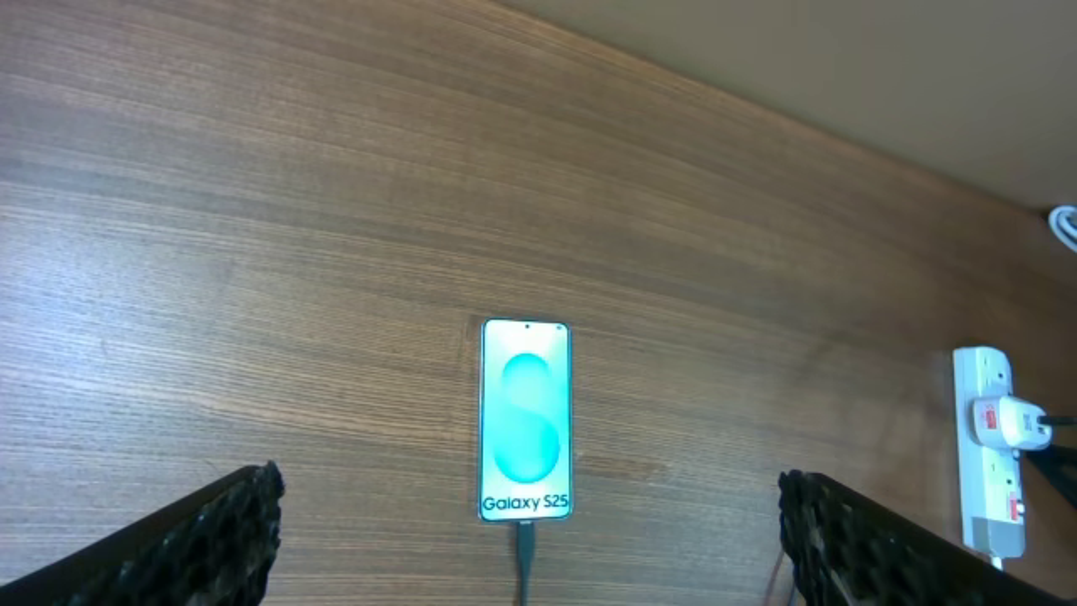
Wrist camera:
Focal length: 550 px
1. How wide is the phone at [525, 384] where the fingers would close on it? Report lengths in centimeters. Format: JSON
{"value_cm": 6.9}
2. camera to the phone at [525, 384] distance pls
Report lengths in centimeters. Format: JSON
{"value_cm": 41.0}
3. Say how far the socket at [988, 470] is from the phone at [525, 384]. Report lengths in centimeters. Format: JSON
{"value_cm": 48.1}
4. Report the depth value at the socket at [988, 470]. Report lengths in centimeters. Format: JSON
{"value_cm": 53.2}
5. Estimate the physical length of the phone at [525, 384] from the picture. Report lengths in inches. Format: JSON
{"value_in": 5.7}
